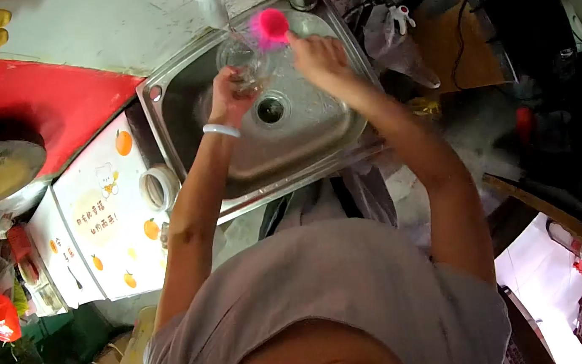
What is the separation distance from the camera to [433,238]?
24.7cm

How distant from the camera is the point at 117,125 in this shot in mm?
569

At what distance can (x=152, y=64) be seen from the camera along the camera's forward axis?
1.508 feet

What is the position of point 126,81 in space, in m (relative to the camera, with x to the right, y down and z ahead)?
(-0.366, -0.230, 0.462)

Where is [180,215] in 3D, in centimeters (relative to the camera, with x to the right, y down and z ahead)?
(-16.3, 5.0, 35.7)

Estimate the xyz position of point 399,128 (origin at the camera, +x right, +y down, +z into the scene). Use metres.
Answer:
(0.137, -0.067, 0.303)

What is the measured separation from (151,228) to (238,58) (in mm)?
479

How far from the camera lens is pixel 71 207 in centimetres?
65.0

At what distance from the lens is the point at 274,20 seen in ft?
1.187

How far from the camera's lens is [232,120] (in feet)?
1.336

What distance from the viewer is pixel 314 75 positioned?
337 mm

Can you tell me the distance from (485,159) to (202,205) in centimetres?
148.3

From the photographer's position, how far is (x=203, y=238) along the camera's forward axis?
14.23 inches

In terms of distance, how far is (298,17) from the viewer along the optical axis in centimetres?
50.9
